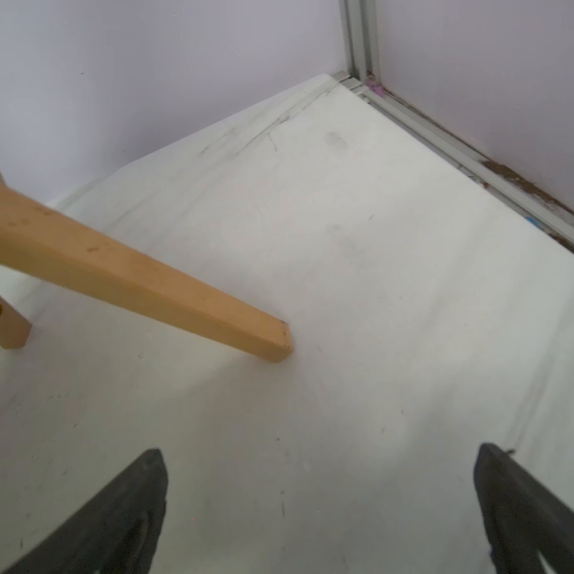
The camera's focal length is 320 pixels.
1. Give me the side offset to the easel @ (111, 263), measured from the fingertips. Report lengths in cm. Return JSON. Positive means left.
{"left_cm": 7.4}
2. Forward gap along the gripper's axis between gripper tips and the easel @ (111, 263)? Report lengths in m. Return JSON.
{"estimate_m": 0.042}
